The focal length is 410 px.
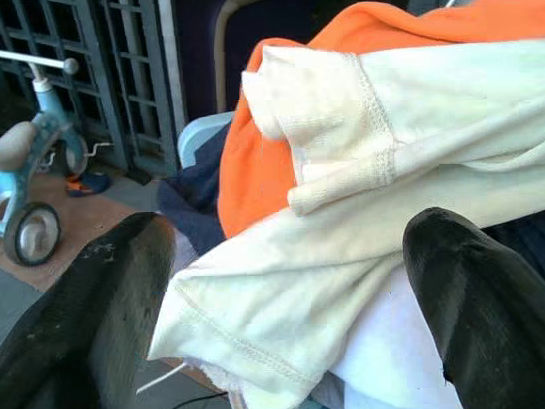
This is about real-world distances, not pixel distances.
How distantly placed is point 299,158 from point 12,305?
1112 millimetres

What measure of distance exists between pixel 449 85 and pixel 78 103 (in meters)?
1.413

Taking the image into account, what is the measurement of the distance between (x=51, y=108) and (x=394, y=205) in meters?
1.310

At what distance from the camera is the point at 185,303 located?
0.655 feet

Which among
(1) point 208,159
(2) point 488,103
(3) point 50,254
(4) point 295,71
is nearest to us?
(2) point 488,103

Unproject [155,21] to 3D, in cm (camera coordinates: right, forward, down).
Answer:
(-32.0, 111.2, -50.0)

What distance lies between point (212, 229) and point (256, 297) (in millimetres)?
90

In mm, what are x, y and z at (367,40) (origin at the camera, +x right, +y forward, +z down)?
(61, 265, -106)

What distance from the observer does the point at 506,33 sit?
22.1 cm

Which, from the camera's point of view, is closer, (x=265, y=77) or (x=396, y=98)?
(x=396, y=98)

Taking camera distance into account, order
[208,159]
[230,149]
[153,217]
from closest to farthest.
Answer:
[153,217] < [230,149] < [208,159]

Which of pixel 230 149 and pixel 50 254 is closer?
pixel 230 149

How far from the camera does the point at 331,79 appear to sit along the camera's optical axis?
0.652 ft

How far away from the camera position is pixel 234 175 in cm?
24.2

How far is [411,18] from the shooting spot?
0.838 feet

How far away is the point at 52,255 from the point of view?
1.141 metres

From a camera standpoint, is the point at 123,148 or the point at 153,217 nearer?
the point at 153,217

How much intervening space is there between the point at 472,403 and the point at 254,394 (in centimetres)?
16.3

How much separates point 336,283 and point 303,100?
3.46 inches

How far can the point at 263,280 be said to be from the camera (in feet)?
0.632

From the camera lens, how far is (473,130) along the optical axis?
16.4 cm

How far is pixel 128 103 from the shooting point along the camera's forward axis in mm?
1304

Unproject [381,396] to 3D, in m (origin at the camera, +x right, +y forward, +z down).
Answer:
(0.052, 0.191, 0.091)
